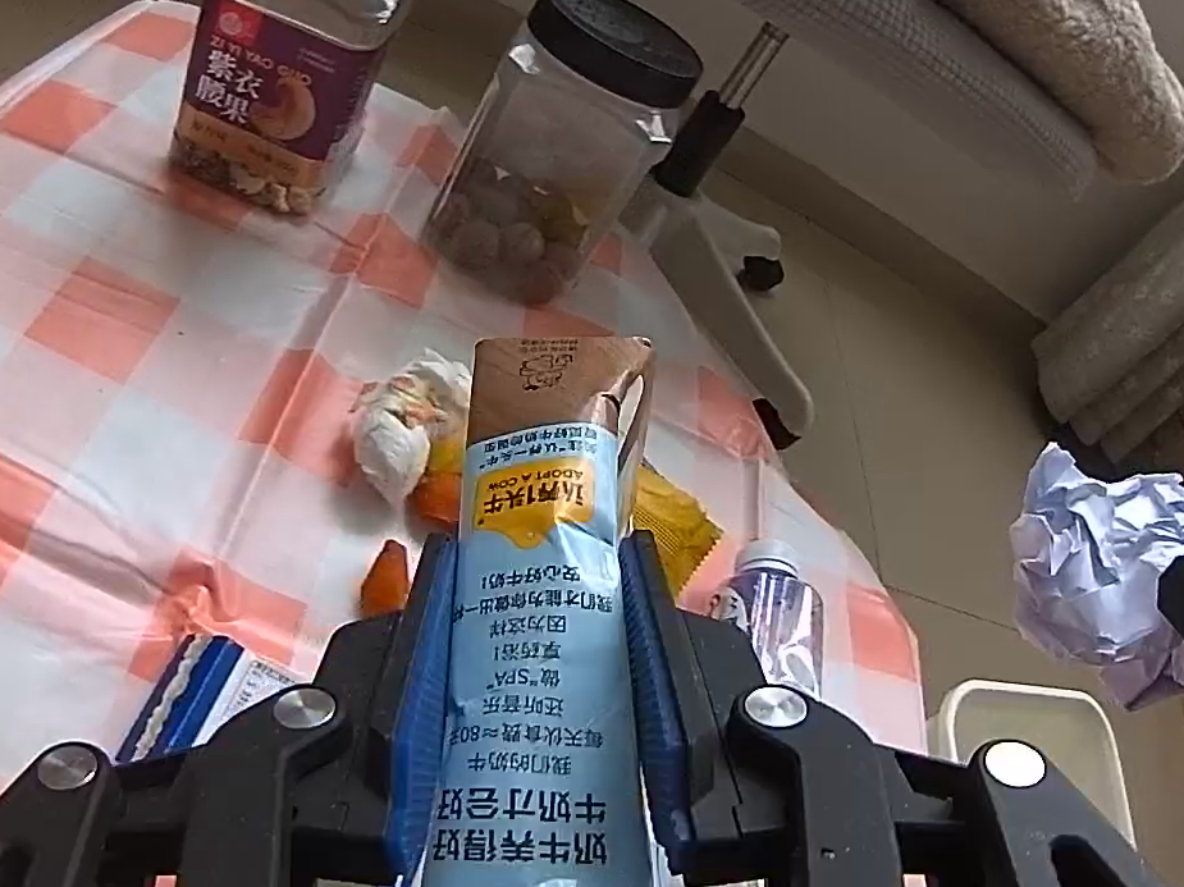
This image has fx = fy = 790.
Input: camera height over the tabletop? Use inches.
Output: 11 inches
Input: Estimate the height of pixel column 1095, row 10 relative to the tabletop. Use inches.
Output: 13 inches
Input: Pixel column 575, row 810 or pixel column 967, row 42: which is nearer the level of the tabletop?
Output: pixel column 575, row 810
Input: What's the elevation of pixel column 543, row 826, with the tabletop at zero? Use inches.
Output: 8 inches
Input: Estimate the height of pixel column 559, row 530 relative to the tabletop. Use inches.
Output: 8 inches
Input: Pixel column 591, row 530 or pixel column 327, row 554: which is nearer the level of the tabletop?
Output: pixel column 327, row 554
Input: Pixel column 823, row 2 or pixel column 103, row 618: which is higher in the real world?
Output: pixel column 823, row 2
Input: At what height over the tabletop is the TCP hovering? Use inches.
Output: 7 inches
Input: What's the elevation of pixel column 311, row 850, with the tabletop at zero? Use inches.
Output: 8 inches
